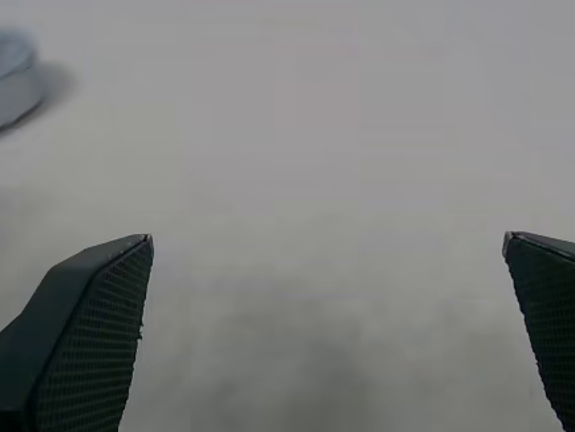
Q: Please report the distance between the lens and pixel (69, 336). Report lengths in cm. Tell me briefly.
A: Pixel (69, 336) appears at a camera distance of 6.6 centimetres.
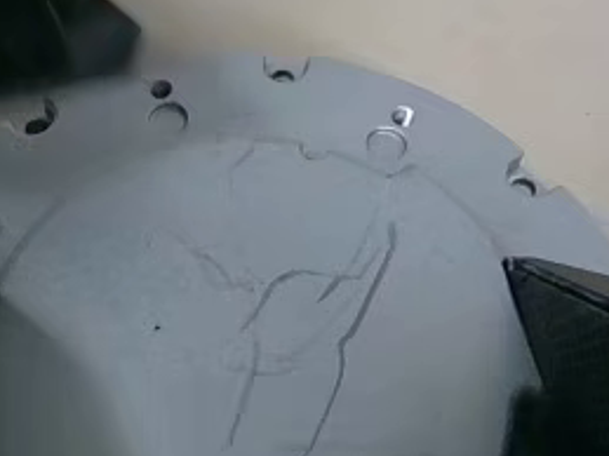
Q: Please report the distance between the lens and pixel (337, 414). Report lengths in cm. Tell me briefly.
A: Pixel (337, 414) appears at a camera distance of 9.2 centimetres.
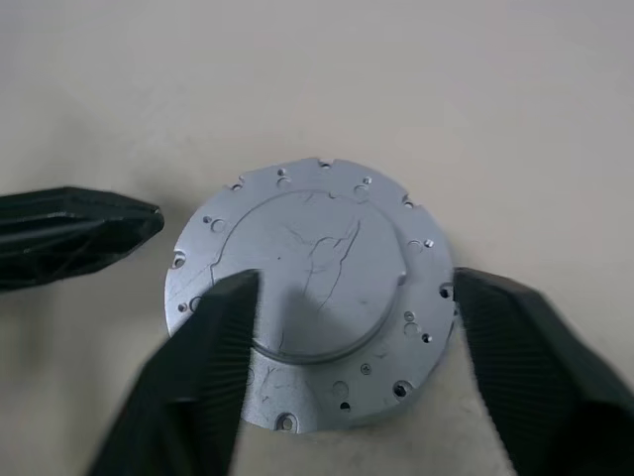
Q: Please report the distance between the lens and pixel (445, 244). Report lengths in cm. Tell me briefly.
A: Pixel (445, 244) appears at a camera distance of 12.3 centimetres.
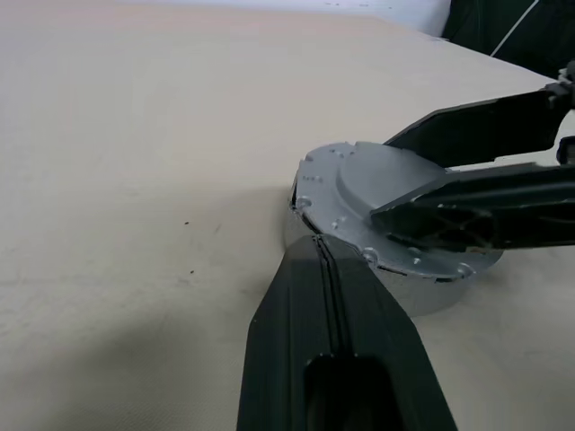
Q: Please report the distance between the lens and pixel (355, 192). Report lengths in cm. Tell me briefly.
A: Pixel (355, 192) appears at a camera distance of 14.1 centimetres.
